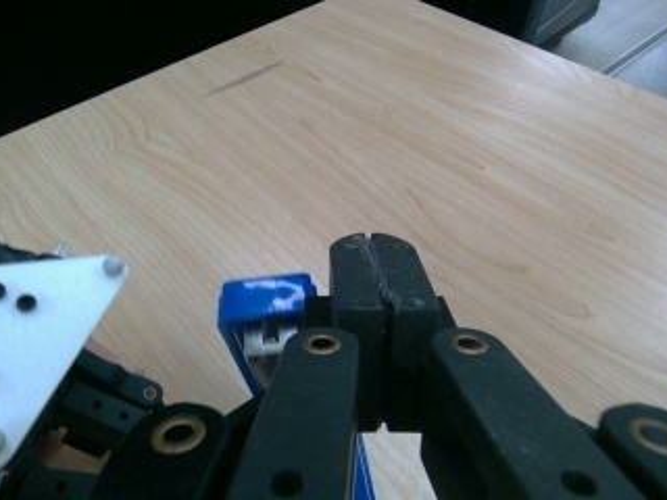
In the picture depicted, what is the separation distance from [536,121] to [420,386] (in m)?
0.352

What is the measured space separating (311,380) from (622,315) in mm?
258

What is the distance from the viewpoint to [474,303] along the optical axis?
26.5 cm

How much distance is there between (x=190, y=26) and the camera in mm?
732

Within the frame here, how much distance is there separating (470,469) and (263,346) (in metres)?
0.049

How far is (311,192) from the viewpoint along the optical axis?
325 millimetres

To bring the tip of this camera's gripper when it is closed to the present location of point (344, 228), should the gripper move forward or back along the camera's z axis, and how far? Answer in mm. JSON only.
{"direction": "forward", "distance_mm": 192}

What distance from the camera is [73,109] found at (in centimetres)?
40.0

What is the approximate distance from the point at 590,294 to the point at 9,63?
0.728 meters

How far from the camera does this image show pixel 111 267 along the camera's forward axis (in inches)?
4.96

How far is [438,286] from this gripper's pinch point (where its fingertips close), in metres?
0.170

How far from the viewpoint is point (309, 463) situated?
0.049 metres

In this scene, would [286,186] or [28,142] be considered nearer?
[286,186]

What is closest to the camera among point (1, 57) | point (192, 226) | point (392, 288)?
point (392, 288)

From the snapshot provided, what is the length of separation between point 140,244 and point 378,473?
0.204m

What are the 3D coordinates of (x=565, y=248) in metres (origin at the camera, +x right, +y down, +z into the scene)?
(0.148, -0.001, 0.288)

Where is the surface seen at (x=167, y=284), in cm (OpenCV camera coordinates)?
(-10.2, 2.1, 27.9)

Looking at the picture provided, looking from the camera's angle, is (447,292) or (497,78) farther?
(497,78)

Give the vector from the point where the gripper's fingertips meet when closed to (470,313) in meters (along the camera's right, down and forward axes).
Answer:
(0.070, 0.030, 0.148)

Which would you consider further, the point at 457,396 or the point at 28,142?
the point at 28,142

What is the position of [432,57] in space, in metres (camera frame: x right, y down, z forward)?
(0.096, -0.187, 0.438)

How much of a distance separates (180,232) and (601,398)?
10.44 inches

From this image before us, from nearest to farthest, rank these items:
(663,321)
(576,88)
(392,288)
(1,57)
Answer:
(392,288)
(663,321)
(576,88)
(1,57)

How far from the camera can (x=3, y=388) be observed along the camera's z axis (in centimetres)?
9.7

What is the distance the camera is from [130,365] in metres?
0.245

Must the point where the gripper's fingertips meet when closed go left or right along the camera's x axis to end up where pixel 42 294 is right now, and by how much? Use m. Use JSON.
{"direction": "left", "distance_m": 0.081}

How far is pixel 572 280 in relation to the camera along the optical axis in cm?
27.3
